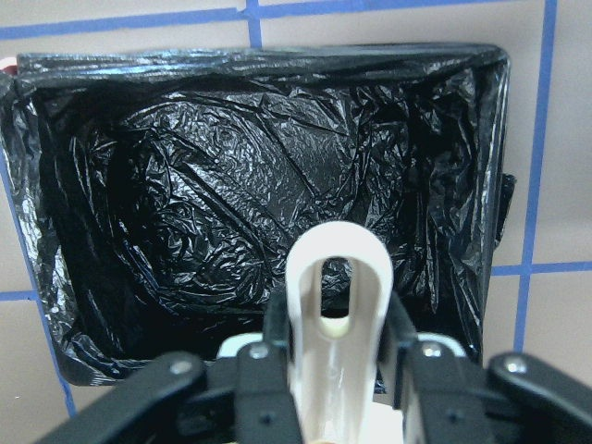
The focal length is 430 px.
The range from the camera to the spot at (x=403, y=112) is 33.7cm.
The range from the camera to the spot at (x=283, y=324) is 12.9cm.
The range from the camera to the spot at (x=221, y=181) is 37.4cm.
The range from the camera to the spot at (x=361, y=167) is 36.4cm.
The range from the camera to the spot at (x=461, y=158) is 32.1cm.
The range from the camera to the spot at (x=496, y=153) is 30.3cm.
